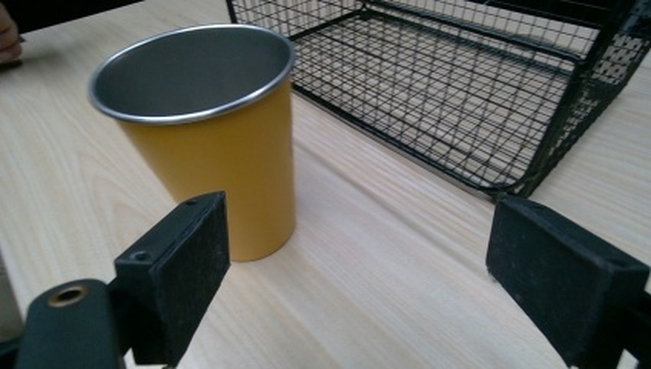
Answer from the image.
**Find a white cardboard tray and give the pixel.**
White cardboard tray not visible

**What's the depth of the cup at pixel (208, 129) in this frame, in centimeters? Number only.**
12.2

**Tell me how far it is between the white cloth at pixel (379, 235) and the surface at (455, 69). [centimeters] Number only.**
White cloth not found

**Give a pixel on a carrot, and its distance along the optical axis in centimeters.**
Not visible

